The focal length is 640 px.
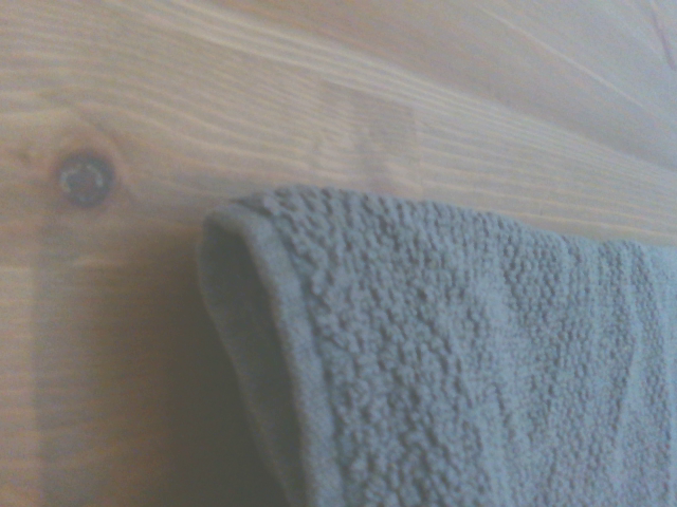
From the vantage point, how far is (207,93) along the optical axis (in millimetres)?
133

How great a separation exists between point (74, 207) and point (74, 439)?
1.50 inches

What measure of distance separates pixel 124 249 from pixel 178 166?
21 millimetres

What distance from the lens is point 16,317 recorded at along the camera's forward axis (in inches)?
3.89

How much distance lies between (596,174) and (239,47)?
0.211m

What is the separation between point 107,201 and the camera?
11.3 centimetres

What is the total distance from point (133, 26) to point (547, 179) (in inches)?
7.18

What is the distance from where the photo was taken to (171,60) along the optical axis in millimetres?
128

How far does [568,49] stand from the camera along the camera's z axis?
298 mm

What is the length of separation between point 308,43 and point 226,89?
33mm

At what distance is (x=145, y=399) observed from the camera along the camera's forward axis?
0.113 meters

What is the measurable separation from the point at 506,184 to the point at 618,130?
13.9cm

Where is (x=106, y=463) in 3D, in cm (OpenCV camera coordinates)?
(-3.8, 3.3, 10.6)

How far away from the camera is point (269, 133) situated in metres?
0.145

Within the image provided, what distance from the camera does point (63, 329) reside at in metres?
0.104

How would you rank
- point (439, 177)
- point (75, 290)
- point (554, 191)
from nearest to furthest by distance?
point (75, 290) < point (439, 177) < point (554, 191)

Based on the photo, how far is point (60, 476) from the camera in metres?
0.101

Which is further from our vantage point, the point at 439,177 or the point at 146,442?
the point at 439,177

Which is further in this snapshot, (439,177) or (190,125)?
(439,177)

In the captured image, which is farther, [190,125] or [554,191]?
[554,191]

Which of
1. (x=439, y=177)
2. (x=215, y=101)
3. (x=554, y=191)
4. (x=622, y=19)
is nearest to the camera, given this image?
(x=215, y=101)

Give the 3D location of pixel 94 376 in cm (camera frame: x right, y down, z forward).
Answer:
(-4.0, 1.9, 10.7)

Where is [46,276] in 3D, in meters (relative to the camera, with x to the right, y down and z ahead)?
(-0.046, 0.002, 0.103)
